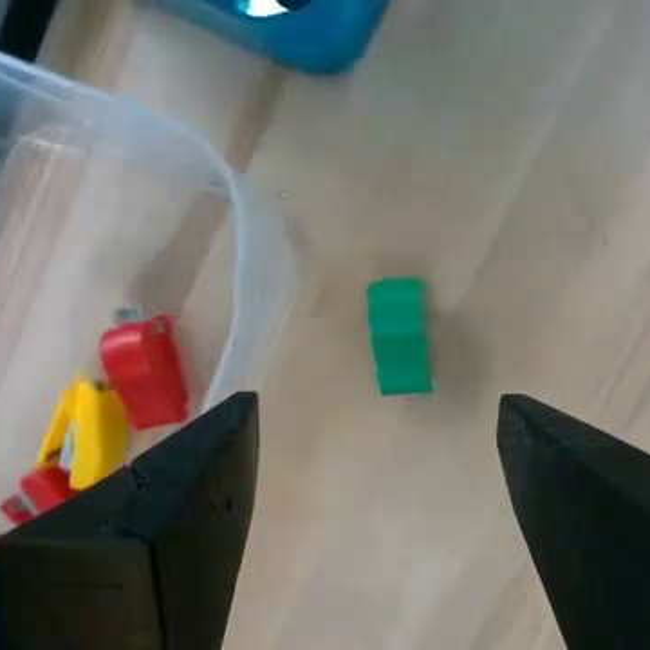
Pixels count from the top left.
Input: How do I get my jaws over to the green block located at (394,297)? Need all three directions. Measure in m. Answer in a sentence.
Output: Relative to the jaws and in their own frame, the green block located at (394,297) is 0.010 m to the right, 0.002 m up and 0.080 m forward.
